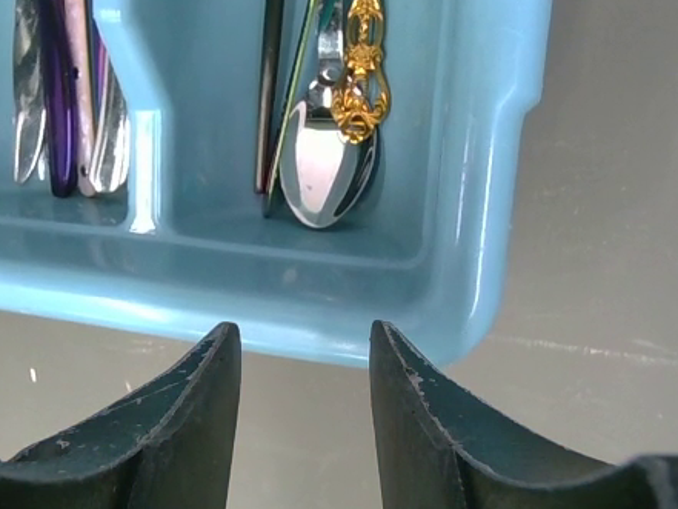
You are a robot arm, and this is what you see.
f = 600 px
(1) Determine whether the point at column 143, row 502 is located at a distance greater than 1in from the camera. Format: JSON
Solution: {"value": true}
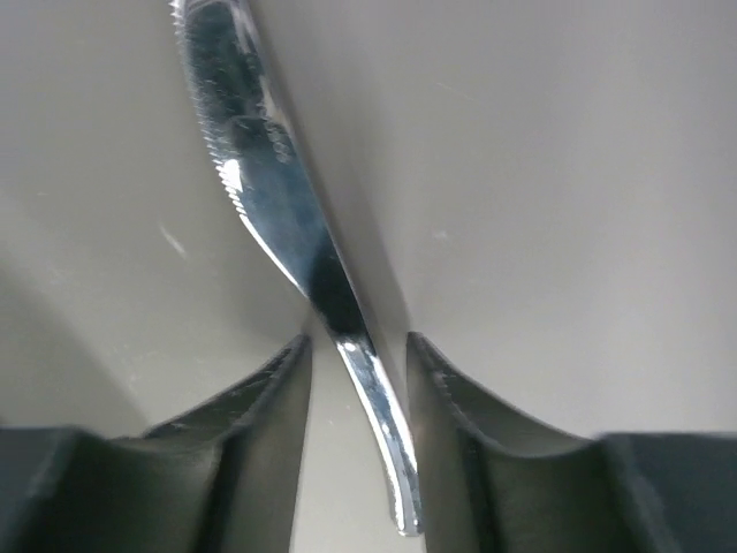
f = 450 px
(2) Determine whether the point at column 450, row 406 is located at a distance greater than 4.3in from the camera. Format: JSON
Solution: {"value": false}
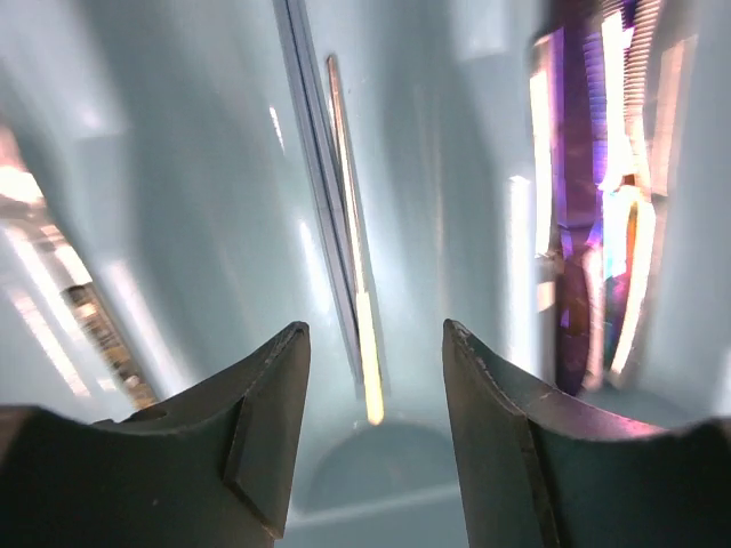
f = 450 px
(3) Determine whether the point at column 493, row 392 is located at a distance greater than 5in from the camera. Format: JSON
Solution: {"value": false}
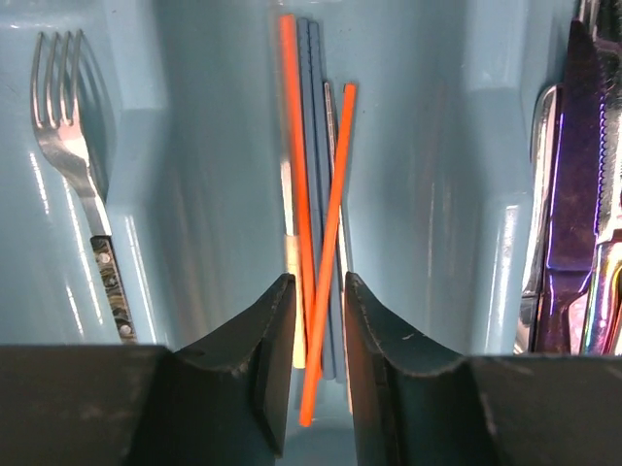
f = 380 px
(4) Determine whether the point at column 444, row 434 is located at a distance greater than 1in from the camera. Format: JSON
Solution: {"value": true}
